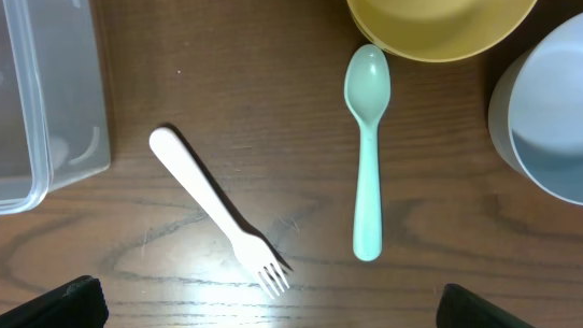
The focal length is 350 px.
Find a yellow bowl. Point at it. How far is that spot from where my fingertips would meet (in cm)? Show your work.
Where the fingertips would meet: at (265, 309), depth ≈ 9.5 cm
Yellow bowl: at (430, 25), depth ≈ 24.7 cm
Forward = object depth − fingertip depth = 24.7 − 9.5 = 15.2 cm
Right of the fingertips ≈ 11.8 cm
Down from the fingertips ≈ -14.6 cm
Straight-line distance = √(forward² + right² + down²) = √(15.2² + 11.8² + (-14.6)²) = 24.2 cm
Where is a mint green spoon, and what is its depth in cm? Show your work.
Location: (368, 79)
Edges: (367, 44), (367, 260)
Size in pixels = 260 − 44 = 216 px
Real size ≈ 16.1 cm
Depth = focal length × real size ÷ size in pixels = 350 × 16.1 ÷ 216 = 26.1 cm
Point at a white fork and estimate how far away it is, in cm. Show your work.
Location: (255, 257)
Edges: (152, 131), (284, 291)
Size in pixels = √((284 − 152)² + (291 − 131)²) = 207 px
Real size ≈ 16.5 cm
Depth = focal length × real size ÷ size in pixels = 350 × 16.5 ÷ 207 = 27.9 cm
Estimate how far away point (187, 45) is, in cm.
26.2
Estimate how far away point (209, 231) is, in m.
0.283
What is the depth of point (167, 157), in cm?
27.1
